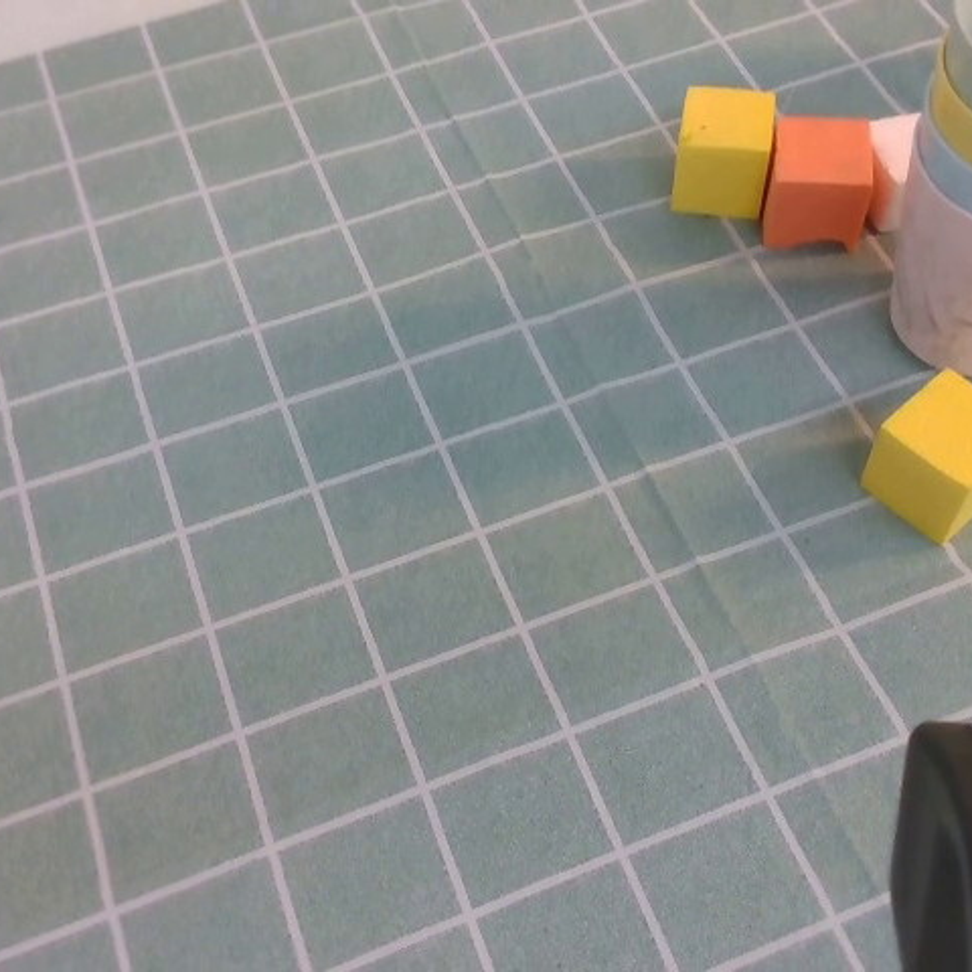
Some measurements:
### In this image, is the orange block @ 823,171 narrower than 2.4 cm? (Y/N)
N

### The white block @ 892,132 or the yellow block @ 944,454: which one is nearer the camera?
The yellow block

